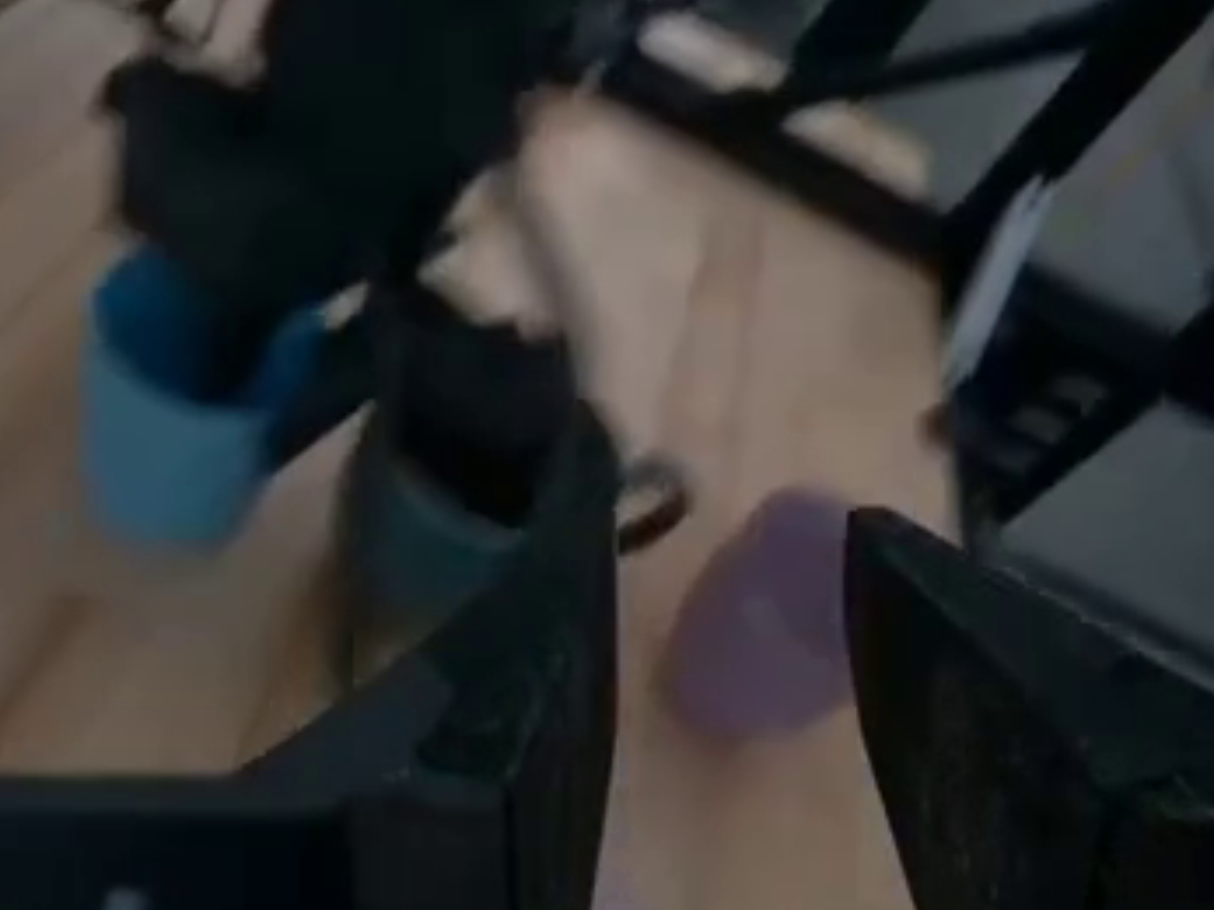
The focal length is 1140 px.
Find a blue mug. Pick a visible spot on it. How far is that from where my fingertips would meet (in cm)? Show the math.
Where the fingertips would meet: pixel (745, 566), depth ~ 11.0 cm
Blue mug: pixel (180, 463), depth ~ 40.1 cm
Forward = object depth - fingertip depth = 40.1 - 11.0 = 29.1 cm
Right of the fingertips ~ -17.3 cm
Down from the fingertips ~ 1.5 cm
Straight-line distance = sqrt(forward**2 + right**2 + down**2) = sqrt(29.1**2 + (-17.3)**2 + 1.5**2) = 33.9 cm
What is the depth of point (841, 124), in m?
0.950
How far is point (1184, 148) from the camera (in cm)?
402.8
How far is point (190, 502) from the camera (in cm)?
42.2
